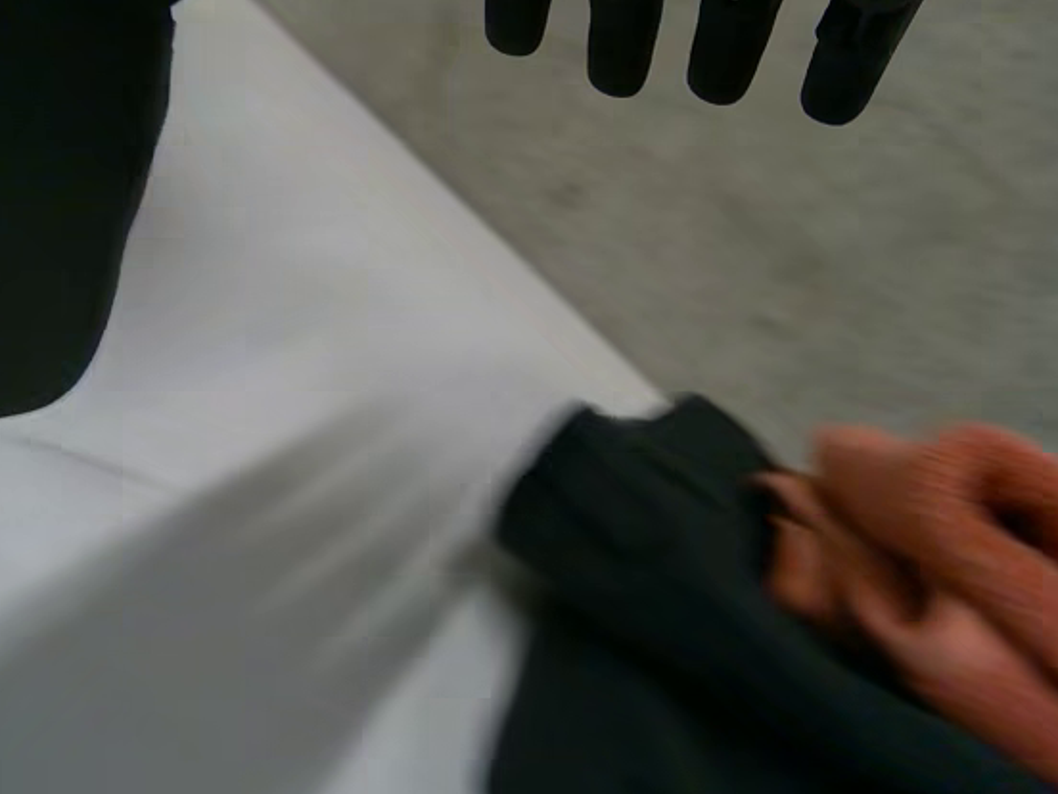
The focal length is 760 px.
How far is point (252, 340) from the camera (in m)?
0.34
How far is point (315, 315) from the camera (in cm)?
38.3
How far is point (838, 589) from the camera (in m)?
0.24
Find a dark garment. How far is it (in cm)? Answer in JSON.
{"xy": [675, 700], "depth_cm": 23.5}
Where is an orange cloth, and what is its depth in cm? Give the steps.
Location: (947, 553)
Edges: (908, 685), (1055, 458)
Size in the image = sqrt((1055 - 908)^2 + (685 - 458)^2) = 270 px
Actual size ≈ 7.5 cm
Distance from the camera = focal length * actual size / size in the image = 760 * 7.5 / 270 = 21.1 cm
